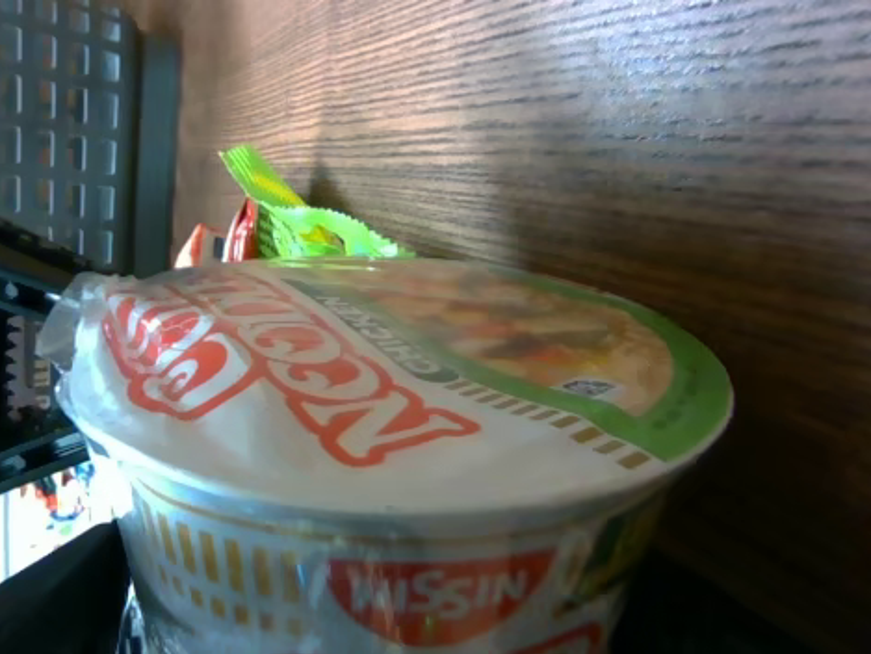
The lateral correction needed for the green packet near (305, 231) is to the left.
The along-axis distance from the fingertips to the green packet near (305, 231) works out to 11.8cm.
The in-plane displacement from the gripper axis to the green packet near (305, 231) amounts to 1.9cm to the left and 2.0cm up.
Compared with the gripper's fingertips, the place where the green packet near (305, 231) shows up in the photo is higher.
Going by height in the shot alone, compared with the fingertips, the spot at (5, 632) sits lower.
